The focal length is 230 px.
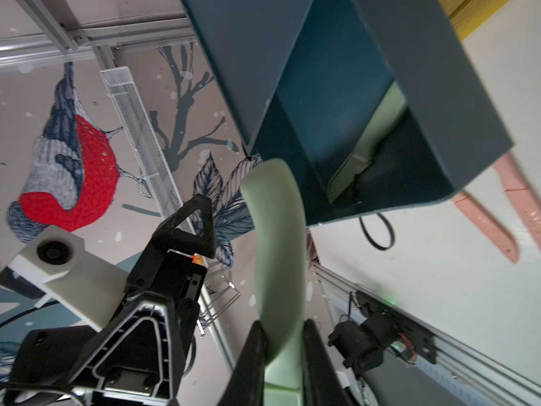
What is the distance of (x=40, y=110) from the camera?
1.738 ft

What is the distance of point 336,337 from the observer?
48.7 centimetres

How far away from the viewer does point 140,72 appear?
0.586 m

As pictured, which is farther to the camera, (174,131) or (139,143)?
(174,131)

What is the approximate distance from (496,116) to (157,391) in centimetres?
23.1

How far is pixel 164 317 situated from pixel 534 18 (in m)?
0.352

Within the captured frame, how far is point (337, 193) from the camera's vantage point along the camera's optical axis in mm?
247

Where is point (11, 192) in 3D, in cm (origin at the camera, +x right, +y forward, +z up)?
(-56.8, 52.4, 2.1)

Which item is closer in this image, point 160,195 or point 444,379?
point 444,379

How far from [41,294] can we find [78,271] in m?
0.025

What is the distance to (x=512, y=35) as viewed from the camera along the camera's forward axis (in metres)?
0.195

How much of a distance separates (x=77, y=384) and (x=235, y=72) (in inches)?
8.97

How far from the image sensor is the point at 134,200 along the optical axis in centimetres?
60.5

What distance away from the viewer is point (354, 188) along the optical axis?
0.213m

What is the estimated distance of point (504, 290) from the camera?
0.272 m

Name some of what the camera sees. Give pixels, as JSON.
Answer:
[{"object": "light green knife", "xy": [274, 229]}]

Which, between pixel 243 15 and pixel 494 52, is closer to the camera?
pixel 243 15

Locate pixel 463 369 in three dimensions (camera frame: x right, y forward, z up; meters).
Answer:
(0.322, 0.367, -0.259)
